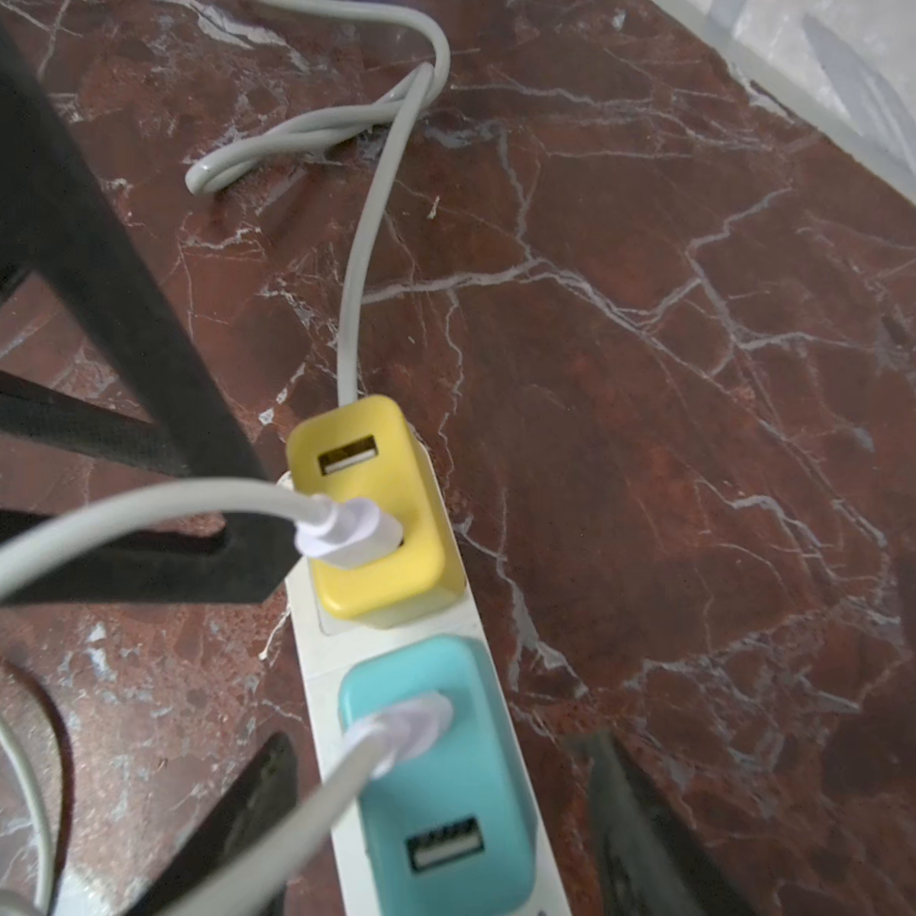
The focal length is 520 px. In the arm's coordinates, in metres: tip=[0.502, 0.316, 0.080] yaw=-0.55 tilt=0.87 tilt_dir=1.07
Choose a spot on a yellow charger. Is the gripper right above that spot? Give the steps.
Yellow charger: pixel (413, 553)
Where the gripper would land: (441, 754)
Gap right in the image ≈ -0.005 m
Gap up in the image ≈ 0.032 m
Image right, in the arm's axes = (cos(yaw), sin(yaw)) = (cos(-0.55), sin(-0.55)) = (0.853, -0.523)
Image up, in the arm's axes = (-sin(yaw), cos(yaw)) = (0.523, 0.853)
Move = gap right × image right + gap up × image up = -0.005 × (0.853, -0.523) + 0.032 × (0.523, 0.853) = (0.012, 0.030) m
Goal = tip + move = (0.502, 0.316) + (0.012, 0.030) = (0.514, 0.346) m
Length of the move = √(0.012² + 0.030²) = 0.032 m
Lined up (within 0.02 m)? 0.032 ≥ 0.02, so no
